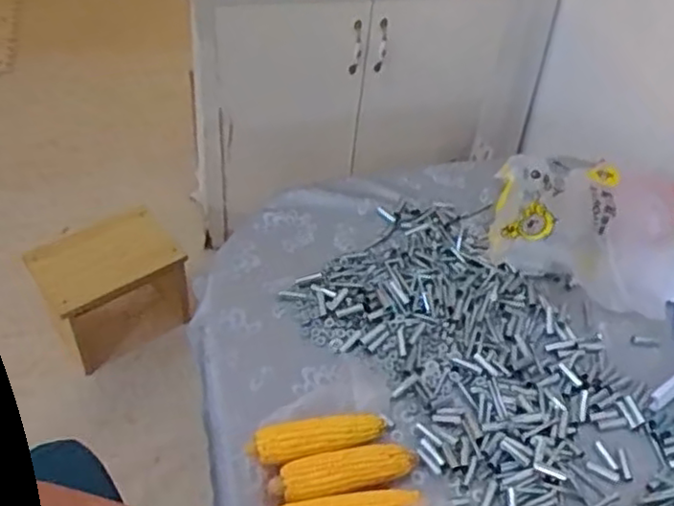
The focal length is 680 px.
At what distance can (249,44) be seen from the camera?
1543 millimetres

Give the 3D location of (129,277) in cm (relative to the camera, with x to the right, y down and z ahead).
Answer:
(-47.4, 5.6, 155.3)

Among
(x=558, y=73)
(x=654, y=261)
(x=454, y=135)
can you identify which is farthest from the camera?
(x=454, y=135)

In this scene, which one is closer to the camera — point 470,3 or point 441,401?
point 441,401

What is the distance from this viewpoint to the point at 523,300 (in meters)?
0.978

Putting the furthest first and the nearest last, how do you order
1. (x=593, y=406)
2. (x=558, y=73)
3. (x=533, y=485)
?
(x=558, y=73), (x=593, y=406), (x=533, y=485)

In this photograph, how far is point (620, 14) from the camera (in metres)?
1.453

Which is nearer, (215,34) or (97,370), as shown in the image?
(215,34)

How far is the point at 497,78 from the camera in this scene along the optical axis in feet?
5.715

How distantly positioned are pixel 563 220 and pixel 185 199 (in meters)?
1.465

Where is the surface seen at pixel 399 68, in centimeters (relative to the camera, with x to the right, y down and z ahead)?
(16.0, -47.1, 173.4)

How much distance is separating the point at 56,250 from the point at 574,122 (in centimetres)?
126.2

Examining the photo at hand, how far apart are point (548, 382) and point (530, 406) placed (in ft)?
0.165

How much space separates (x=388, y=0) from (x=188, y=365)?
100.1cm

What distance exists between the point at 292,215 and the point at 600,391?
20.22 inches

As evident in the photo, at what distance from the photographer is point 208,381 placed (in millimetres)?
876

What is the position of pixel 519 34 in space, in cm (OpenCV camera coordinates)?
(43.9, -52.7, 163.6)

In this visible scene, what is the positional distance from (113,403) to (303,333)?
37.83 inches

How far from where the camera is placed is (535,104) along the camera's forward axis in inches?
68.38

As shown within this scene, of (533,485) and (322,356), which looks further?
(322,356)

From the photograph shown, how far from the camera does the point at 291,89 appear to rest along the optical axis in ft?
5.277

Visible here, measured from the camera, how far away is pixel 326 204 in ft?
3.596

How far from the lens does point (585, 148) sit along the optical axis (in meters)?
1.619
